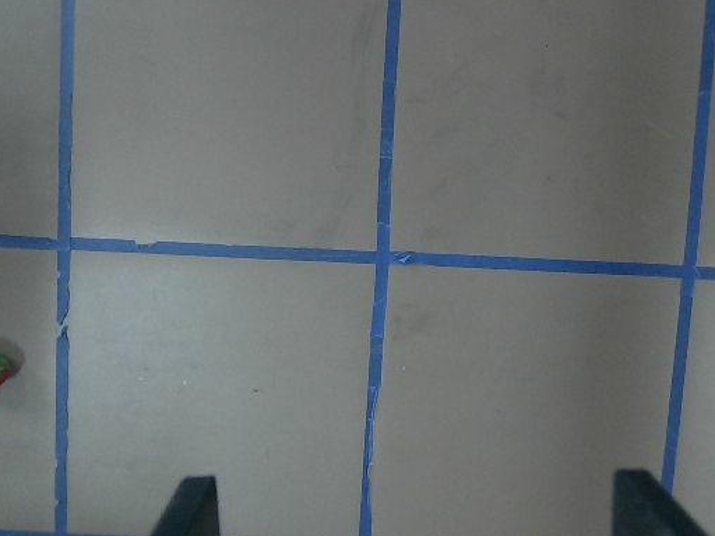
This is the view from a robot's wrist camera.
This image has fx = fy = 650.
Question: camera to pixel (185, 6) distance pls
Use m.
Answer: 0.478 metres

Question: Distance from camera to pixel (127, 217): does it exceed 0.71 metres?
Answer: nope

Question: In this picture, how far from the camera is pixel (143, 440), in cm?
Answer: 51.6 centimetres

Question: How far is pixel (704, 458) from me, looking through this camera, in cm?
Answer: 51.4 centimetres

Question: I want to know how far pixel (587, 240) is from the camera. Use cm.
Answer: 49.6 centimetres

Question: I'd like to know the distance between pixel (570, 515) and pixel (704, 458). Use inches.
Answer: 4.5 inches

